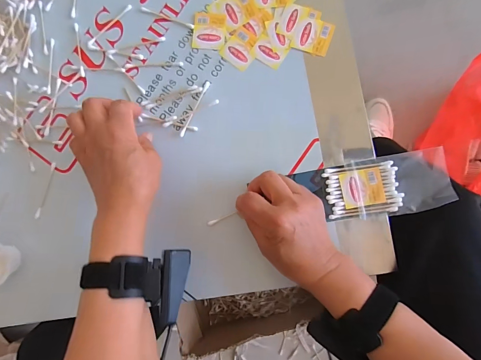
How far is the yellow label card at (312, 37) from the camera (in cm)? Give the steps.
Opposite edges: (294, 31), (330, 44)
Actual size ~ 4.4 cm
Size in the image = sqrt((330 - 294)**2 + (44 - 31)**2) = 38 px
Focal length ~ 310 px
Depth = focal length * actual size / size in the image = 310 * 4.4 / 38 = 35.9 cm
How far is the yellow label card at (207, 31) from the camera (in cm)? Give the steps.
Opposite edges: (209, 12), (209, 49)
Actual size ~ 4.5 cm
Size in the image = 49 - 12 = 37 px
Depth = focal length * actual size / size in the image = 310 * 4.5 / 37 = 37.7 cm
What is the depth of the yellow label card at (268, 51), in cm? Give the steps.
Opposite edges: (255, 43), (283, 61)
Actual size ~ 3.9 cm
Size in the image = sqrt((283 - 255)**2 + (61 - 43)**2) = 33 px
Depth = focal length * actual size / size in the image = 310 * 3.9 / 33 = 36.6 cm
